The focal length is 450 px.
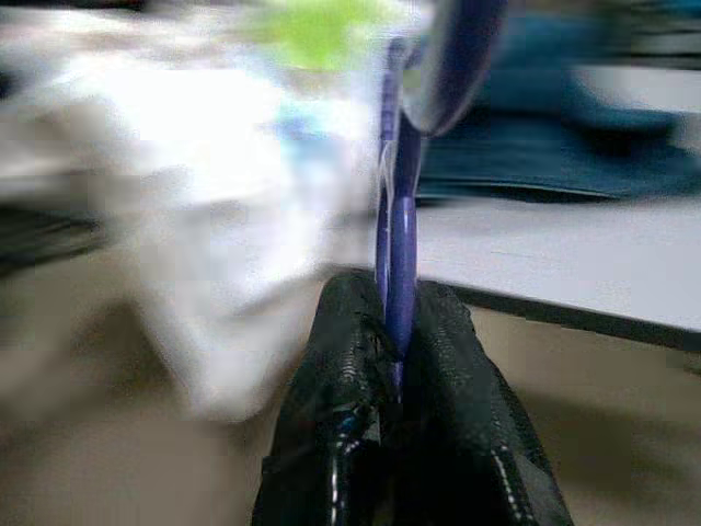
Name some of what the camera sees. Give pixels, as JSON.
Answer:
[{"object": "purple hanger", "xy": [397, 220]}]

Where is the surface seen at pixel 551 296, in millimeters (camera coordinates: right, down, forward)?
(116, 21, 251)

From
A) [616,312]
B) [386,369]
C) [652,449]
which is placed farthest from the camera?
[652,449]

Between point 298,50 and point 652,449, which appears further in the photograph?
point 652,449

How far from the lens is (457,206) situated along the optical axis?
331mm

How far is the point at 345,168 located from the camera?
288 mm

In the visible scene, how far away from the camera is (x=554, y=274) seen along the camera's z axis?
26.4 cm

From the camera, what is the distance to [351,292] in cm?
7.7

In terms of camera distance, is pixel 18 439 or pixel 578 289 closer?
pixel 578 289

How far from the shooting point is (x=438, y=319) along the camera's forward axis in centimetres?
7.2

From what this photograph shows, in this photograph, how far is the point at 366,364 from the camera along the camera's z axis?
6.3 cm

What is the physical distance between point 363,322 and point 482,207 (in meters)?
0.280

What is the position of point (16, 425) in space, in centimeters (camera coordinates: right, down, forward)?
(-72.7, 35.9, 94.9)

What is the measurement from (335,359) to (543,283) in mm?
230

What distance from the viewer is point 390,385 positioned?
0.064m

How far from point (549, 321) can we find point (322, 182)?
17.2cm

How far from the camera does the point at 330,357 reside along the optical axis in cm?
6.4
